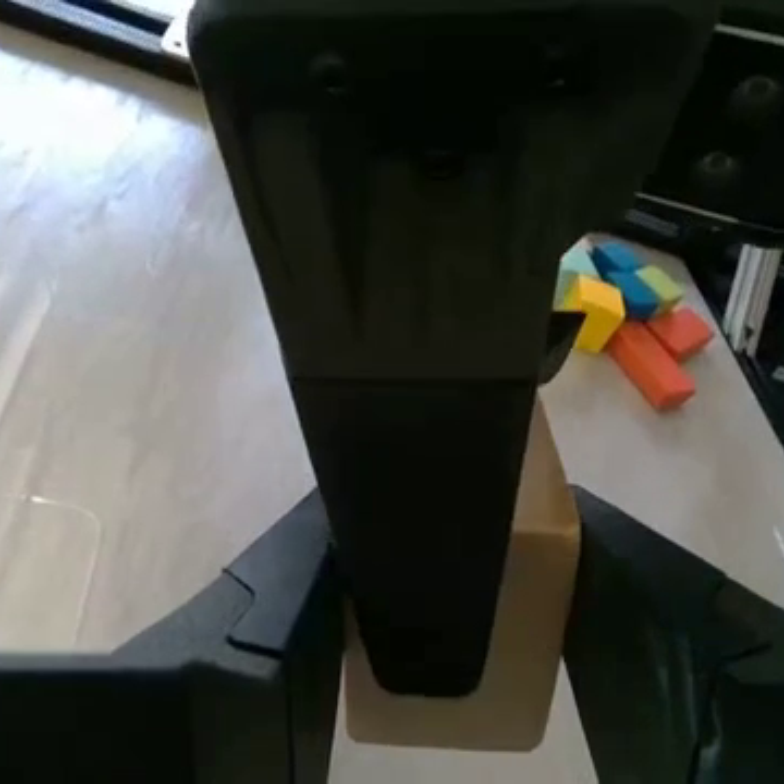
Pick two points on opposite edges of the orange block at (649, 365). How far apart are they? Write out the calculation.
Real size ≈ 5.6 cm
Endpoints: (618, 330), (680, 401)
Apparent size = √((680 − 618)² + (401 − 330)²) = 94 px
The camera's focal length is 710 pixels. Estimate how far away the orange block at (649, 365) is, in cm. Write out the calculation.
Distance from the camera = focal length × real size ÷ apparent size = 710 × 5.6 ÷ 94 = 42.3 cm
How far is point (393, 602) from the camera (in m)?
0.084
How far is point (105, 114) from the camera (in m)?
0.424
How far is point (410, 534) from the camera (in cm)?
7.8
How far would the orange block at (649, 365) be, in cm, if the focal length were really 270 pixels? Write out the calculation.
Distance from the camera = focal length × real size ÷ apparent size = 270 × 5.6 ÷ 94 = 16.1 cm
